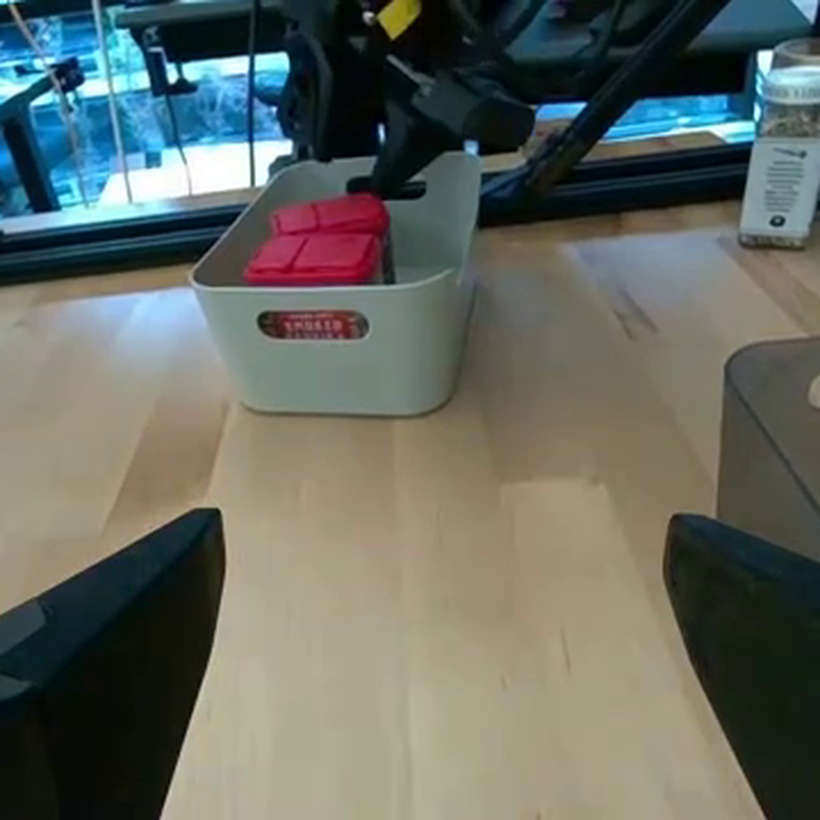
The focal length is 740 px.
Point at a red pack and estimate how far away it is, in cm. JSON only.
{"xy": [320, 260], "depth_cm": 36.2}
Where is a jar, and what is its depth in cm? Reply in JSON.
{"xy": [800, 89], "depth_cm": 44.4}
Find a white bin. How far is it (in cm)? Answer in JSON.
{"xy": [386, 374], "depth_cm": 36.7}
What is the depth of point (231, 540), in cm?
33.2
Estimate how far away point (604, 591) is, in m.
0.284
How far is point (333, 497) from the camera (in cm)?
34.7
